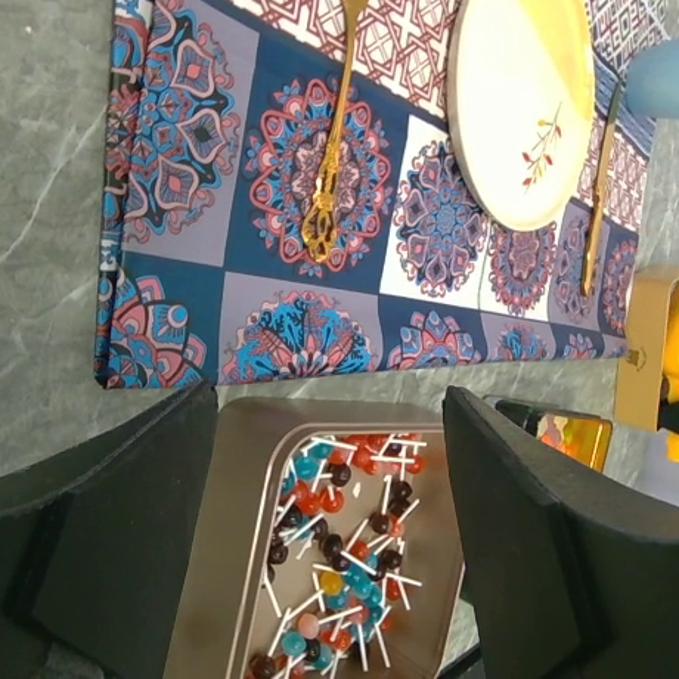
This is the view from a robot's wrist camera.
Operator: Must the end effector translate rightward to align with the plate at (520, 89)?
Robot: Yes.
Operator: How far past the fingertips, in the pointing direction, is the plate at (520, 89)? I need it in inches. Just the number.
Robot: 13.3
